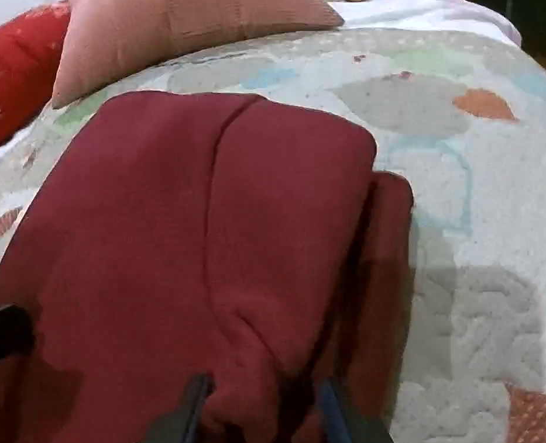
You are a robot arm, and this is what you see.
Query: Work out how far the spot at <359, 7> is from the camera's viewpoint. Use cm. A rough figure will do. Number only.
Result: 56
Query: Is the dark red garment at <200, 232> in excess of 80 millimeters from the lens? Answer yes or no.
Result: Yes.
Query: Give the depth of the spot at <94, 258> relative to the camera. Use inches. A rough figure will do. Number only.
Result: 6
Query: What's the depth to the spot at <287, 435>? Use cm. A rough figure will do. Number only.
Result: 10
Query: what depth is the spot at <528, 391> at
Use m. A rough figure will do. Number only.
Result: 0.12
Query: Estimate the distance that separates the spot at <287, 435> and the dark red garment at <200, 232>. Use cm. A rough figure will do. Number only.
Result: 8
